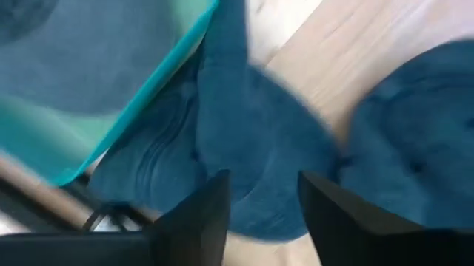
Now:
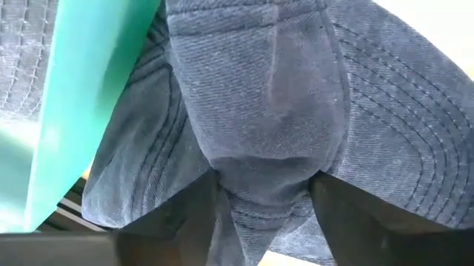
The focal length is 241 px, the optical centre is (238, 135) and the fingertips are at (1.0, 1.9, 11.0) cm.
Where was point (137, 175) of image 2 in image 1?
[145, 151]
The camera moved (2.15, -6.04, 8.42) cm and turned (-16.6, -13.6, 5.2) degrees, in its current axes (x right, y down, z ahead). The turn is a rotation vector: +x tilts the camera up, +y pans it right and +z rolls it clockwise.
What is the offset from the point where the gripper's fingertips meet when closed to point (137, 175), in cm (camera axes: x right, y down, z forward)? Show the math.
Match in image 1: (145, 151)
Lens distortion: small
With the camera's turn undone = (145, 151) rotated by (16.6, 13.6, -5.2) degrees = (204, 87)
Parallax in y = 87 - 175 = -88 px
Pixels from centre = 87 - 135 = -48 px
Depth = (focal length × move down - pixels from centre × move ahead) / parallax = (241 × (-6.04) - (-48) × 8.42) / (-88) = (-1455.64 - (-404.16)) / (-88) = -1051.48 / (-88) = 11.9 cm
Right of the camera = (x - centre x) × depth / focal length = (137 - 238) × 11.9 / 241 = -5.0 cm
Down from the camera = (y - centre y) × depth / focal length = (175 - 135) × 11.9 / 241 = 2.0 cm
From the fingertips = (right, down, depth) - fingertips = (-5.0, 2.0, 11.9) - (1.0, 1.9, 11.0) = (-6.0, 0.1, 0.9) cm
Between the fingers? no
